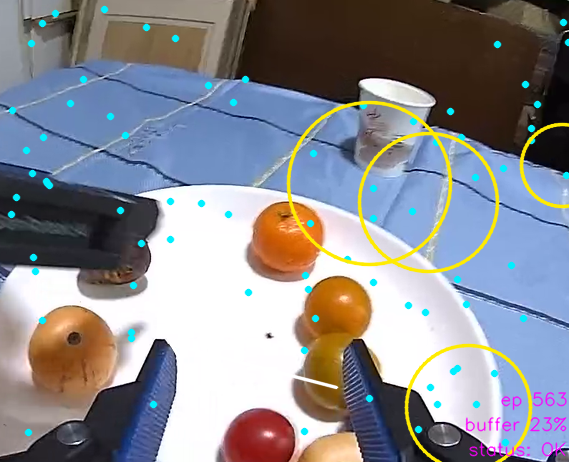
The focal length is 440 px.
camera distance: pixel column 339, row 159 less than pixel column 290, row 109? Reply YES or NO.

YES.

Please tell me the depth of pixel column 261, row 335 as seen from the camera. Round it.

Around 24 centimetres.

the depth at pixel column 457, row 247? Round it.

Around 35 centimetres.

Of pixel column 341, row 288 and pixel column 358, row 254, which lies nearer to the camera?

Pixel column 341, row 288.

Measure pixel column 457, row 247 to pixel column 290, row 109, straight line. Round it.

Around 28 centimetres.

